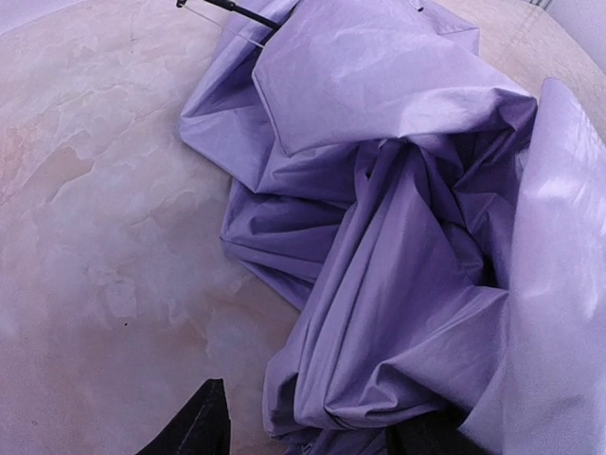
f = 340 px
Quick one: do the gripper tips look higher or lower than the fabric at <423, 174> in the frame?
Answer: Lower.
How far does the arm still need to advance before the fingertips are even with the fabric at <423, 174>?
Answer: 0.9 inches.
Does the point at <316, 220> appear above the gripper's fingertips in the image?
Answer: Yes.
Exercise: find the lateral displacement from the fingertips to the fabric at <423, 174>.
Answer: 1.3 inches to the right.
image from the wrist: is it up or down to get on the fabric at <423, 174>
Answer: Up.
